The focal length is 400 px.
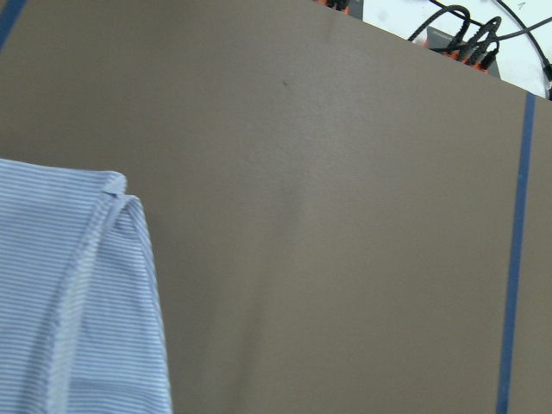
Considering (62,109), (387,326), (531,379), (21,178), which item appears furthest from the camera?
(531,379)

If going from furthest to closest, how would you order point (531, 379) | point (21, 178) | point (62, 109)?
point (531, 379), point (62, 109), point (21, 178)

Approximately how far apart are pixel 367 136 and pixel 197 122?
0.421 ft

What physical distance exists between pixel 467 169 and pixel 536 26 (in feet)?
1.100

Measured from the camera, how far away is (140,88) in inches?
10.60

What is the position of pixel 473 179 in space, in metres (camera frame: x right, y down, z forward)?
(0.159, -0.021, 0.323)

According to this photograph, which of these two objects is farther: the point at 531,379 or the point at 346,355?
the point at 531,379

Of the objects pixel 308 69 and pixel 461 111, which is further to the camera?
pixel 461 111

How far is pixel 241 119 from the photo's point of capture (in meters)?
0.283

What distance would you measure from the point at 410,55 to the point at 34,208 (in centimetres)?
29.9

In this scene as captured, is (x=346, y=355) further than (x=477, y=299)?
No

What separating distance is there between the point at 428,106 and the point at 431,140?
29mm

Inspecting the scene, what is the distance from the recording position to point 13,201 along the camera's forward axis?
0.754 ft

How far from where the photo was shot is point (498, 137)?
0.339 meters

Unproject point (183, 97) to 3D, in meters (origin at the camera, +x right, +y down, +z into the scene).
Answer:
(-0.065, -0.075, 0.276)

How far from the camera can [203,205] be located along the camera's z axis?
10.37 inches

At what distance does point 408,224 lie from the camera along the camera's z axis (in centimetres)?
30.0

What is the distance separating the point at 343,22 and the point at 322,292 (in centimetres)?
21.4

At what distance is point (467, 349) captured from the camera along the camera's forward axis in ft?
0.957

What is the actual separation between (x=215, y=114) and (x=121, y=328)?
15.1 cm

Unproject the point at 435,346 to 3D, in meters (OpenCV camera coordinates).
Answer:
(0.113, 0.101, 0.286)

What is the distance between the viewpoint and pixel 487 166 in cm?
33.0

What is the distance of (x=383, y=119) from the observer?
313mm
